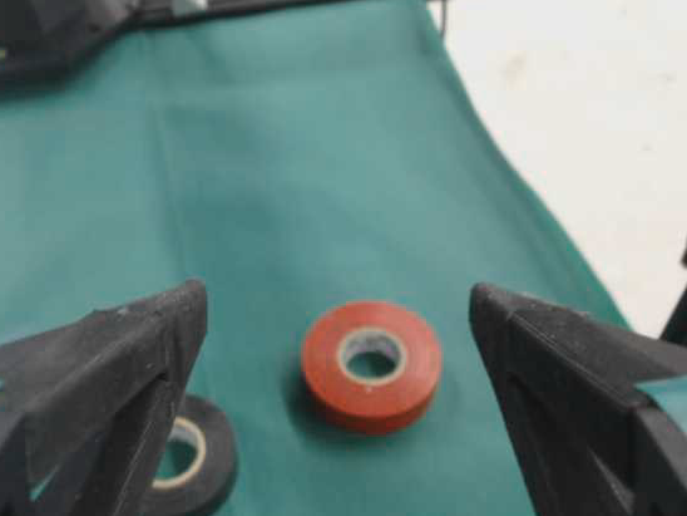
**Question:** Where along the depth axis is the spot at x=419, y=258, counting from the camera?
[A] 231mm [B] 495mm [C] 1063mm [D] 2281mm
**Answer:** B

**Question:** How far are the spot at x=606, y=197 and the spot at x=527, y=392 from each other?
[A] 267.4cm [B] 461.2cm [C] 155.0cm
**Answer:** C

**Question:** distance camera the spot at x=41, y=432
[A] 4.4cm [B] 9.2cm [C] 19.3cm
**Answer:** B

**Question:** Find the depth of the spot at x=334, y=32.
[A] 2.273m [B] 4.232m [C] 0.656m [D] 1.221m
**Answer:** C

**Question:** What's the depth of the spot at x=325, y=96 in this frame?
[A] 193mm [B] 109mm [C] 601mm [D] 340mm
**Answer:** C

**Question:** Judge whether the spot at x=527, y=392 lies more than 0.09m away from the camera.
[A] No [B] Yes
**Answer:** B

